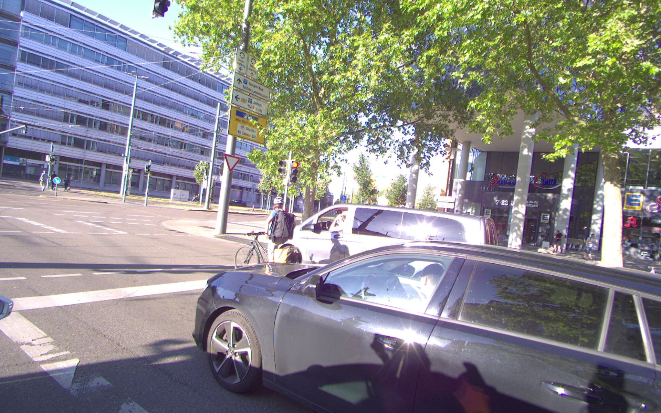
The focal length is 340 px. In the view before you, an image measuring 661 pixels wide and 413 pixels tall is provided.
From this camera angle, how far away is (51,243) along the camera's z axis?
808 centimetres

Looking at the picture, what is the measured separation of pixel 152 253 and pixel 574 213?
1443 inches

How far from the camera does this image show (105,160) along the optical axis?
178ft

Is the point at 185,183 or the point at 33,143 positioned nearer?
the point at 33,143

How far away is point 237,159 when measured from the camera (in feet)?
48.8

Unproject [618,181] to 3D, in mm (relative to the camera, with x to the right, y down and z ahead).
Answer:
(9540, -1112, 11318)

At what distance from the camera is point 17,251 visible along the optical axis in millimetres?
6800

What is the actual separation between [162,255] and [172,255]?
23cm

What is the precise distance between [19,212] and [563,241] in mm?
33914

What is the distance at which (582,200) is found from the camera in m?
33.2

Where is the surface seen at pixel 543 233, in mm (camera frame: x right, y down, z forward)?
(19060, 1563, 30598)

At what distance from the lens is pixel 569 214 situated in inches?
1072

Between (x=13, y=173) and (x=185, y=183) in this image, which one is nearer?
(x=13, y=173)

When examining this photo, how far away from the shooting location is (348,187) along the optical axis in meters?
53.2

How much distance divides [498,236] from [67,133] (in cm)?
6181

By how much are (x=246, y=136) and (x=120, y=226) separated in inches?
242

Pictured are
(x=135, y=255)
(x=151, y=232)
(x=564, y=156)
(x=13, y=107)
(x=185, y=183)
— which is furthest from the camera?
(x=185, y=183)

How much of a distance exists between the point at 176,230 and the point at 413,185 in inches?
834

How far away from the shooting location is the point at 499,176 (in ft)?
116

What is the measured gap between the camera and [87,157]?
52.4 m

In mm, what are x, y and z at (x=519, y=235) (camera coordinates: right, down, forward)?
(12538, 1287, 22759)

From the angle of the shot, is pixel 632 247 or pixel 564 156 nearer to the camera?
pixel 564 156

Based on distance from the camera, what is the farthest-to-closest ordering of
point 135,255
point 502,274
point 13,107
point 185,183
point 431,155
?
1. point 185,183
2. point 13,107
3. point 431,155
4. point 135,255
5. point 502,274
